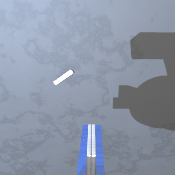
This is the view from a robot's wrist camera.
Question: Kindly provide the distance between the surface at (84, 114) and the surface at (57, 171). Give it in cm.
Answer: 17.9 cm.

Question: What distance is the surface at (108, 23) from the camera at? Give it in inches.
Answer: 6.4 in.

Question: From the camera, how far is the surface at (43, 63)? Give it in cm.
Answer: 18.2 cm.

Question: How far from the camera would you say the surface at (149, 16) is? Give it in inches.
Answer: 6.2 in.

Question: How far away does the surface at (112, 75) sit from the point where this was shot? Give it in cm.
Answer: 19.4 cm.

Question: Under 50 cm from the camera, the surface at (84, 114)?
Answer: Yes.

